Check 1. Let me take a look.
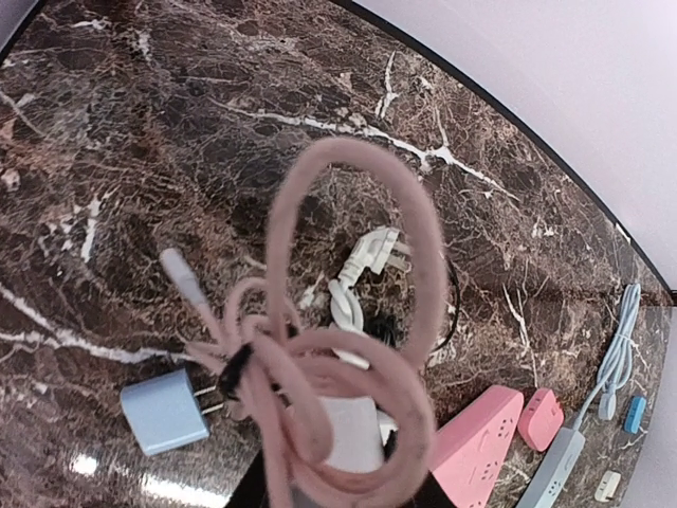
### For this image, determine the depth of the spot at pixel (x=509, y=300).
31 cm

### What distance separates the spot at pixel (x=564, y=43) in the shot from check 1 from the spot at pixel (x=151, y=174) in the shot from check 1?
35 cm

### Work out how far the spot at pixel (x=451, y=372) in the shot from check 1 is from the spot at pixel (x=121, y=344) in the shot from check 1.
25 cm

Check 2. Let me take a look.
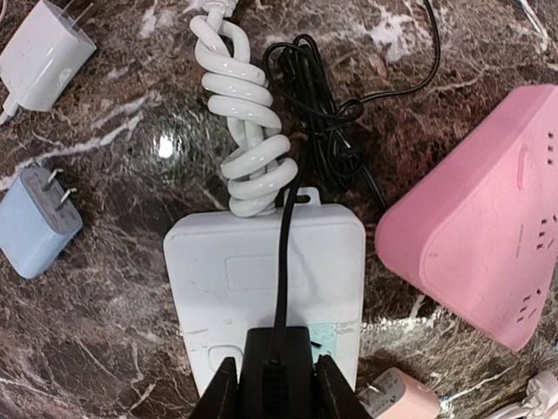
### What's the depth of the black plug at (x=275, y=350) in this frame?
9 cm

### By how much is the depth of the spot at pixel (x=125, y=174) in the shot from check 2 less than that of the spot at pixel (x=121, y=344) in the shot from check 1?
6 cm

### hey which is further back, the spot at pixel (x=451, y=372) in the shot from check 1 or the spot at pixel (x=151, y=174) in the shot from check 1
The spot at pixel (x=451, y=372) in the shot from check 1

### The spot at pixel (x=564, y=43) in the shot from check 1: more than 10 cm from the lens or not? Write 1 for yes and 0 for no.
1

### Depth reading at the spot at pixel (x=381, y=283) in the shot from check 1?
26 cm

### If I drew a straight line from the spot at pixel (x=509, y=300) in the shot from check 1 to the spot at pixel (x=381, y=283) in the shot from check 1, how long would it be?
14 cm

